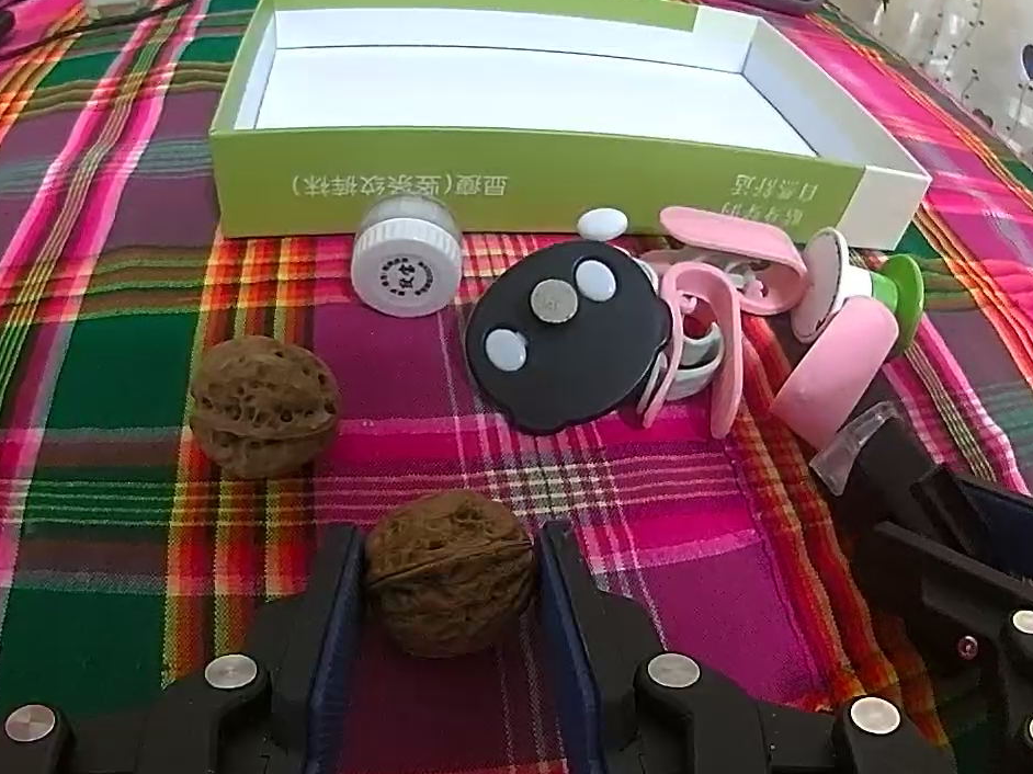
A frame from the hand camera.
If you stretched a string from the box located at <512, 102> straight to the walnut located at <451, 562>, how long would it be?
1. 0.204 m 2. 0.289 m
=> 1.
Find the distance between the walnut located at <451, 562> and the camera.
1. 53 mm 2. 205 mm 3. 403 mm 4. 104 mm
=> 4.
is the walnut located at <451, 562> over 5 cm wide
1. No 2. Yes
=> 1.
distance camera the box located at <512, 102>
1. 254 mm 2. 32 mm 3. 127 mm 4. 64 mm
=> 1.
